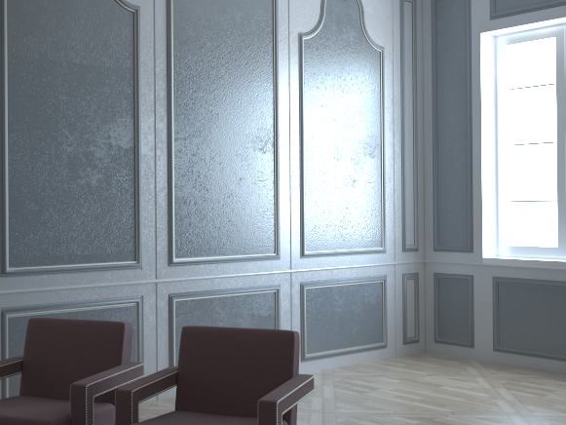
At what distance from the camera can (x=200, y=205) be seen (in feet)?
16.4

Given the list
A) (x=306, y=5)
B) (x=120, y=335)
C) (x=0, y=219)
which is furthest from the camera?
(x=306, y=5)

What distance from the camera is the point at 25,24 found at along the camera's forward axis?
4.26m

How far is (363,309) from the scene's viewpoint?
5.95 metres

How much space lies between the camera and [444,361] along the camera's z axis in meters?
6.02

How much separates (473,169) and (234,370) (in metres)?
3.40

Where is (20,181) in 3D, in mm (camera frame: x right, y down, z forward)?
(-1307, -153, 4242)

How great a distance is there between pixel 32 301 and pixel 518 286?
10.5 ft

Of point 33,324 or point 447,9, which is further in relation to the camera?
point 447,9

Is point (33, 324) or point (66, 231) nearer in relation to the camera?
point (33, 324)

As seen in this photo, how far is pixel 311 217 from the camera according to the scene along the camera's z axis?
18.4 ft

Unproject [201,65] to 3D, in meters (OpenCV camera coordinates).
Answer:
(-0.48, -0.86, 5.01)

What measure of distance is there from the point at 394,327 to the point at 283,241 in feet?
4.04

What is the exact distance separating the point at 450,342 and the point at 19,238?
328 centimetres

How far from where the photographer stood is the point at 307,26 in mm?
5589

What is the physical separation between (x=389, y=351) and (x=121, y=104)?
8.85 ft

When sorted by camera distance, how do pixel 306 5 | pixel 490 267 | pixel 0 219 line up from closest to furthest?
1. pixel 0 219
2. pixel 306 5
3. pixel 490 267

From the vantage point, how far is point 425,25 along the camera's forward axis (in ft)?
20.9

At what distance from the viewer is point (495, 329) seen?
234 inches

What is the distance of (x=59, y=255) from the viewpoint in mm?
4390

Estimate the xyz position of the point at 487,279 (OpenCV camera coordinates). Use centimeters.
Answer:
(139, 46, 600)

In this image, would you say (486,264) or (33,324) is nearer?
(33,324)

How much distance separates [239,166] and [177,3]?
40.2 inches
